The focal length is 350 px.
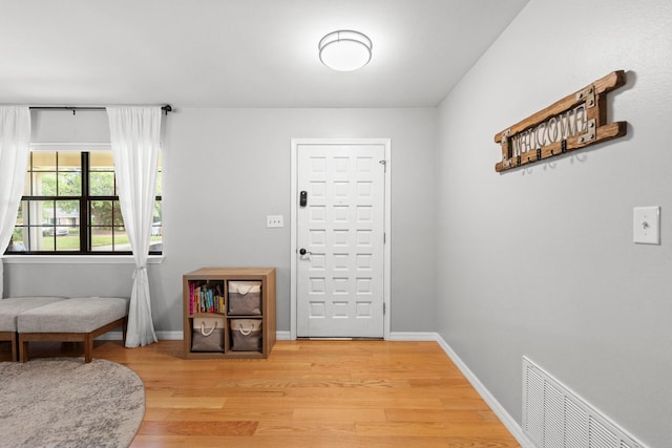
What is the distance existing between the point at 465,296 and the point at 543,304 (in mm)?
1132

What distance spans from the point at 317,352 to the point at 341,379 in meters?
0.65

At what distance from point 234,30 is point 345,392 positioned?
2611 mm

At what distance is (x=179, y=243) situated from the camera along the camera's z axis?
12.5ft

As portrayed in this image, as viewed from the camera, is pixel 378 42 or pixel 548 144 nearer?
pixel 548 144

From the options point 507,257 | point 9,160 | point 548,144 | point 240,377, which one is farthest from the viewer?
point 9,160

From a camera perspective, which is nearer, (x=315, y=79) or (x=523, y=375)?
(x=523, y=375)

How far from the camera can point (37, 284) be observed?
3801 mm

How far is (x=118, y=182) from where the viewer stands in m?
3.64

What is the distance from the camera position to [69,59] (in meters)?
2.67

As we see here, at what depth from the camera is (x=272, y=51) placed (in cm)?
254

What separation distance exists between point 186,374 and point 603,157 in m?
3.17

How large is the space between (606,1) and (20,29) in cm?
321

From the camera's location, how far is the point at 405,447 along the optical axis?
1.99 meters

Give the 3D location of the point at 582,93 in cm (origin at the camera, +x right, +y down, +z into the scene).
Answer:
(102, -54, 147)

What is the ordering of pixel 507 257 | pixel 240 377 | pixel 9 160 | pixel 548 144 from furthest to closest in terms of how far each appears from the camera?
pixel 9 160 → pixel 240 377 → pixel 507 257 → pixel 548 144

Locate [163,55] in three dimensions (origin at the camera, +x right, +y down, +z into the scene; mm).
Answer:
(-1267, -1241, 2596)

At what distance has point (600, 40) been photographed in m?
1.41

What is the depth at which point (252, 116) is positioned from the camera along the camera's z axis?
149 inches

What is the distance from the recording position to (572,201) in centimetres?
158

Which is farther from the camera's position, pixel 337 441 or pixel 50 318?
pixel 50 318

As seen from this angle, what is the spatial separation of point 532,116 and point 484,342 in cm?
156

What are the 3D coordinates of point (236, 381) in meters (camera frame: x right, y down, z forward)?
(-0.79, 1.26, 2.82)
